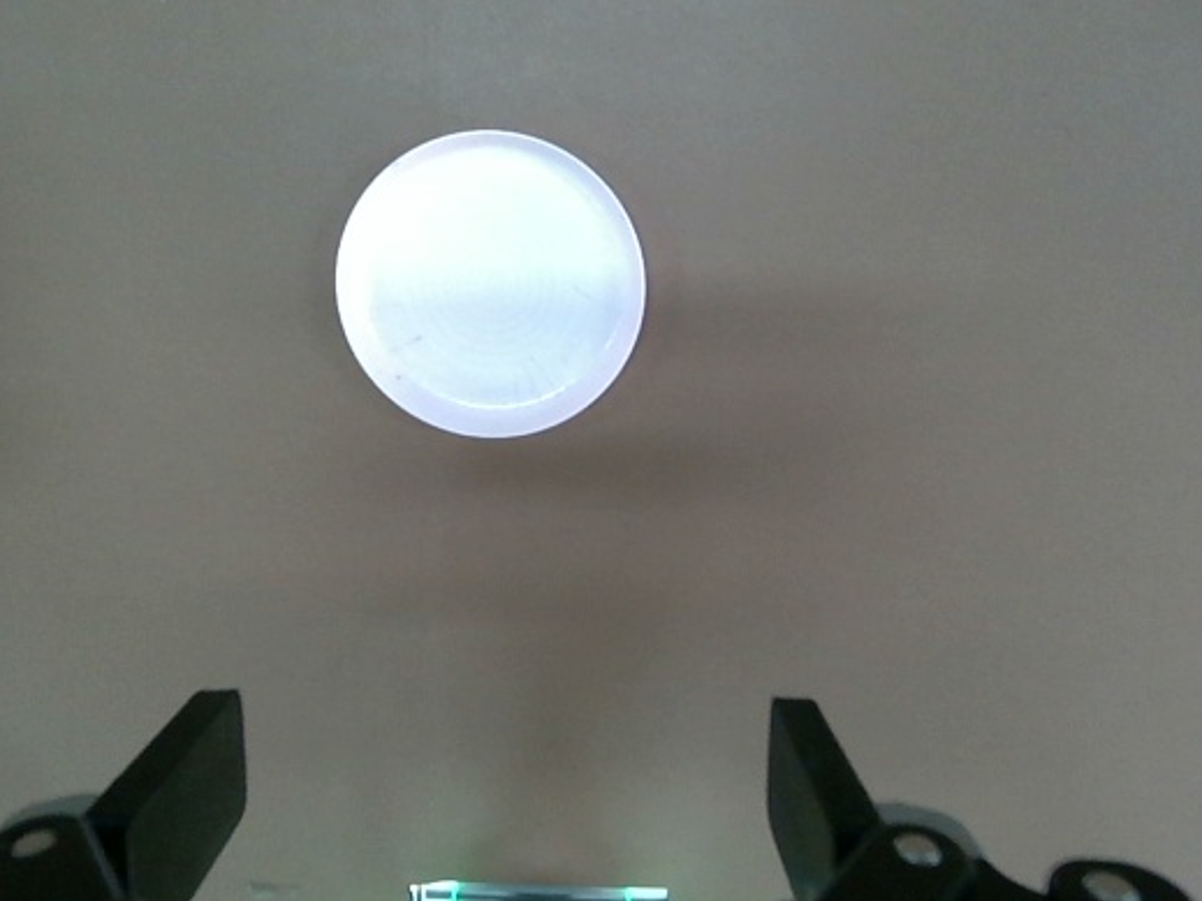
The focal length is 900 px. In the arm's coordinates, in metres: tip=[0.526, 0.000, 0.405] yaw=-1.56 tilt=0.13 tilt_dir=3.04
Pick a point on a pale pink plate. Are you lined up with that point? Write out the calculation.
Pale pink plate: at (489, 286)
Going straight down, the gripper lands at: (558, 327)
Error right in the image: about -0.042 m
Error up in the image: about 0.025 m
Image right, in the arm's axes = (cos(yaw), sin(yaw)) = (cos(-1.56), sin(-1.56)) = (0.011, -1.000)
Image up, in the arm's axes = (-sin(yaw), cos(yaw)) = (1.000, 0.011)
Move = error right * image right + error up * image up = -0.042 * (0.011, -1.000) + 0.025 * (1.000, 0.011) = (0.025, 0.042) m
Goal = tip + move = (0.526, 0.000) + (0.025, 0.042) = (0.551, 0.042) m
Distance to move = sqrt(0.025^2 + 0.042^2) = 0.049 m
Lined up (within 0.02 m)? 0.049 >= 0.02, so no
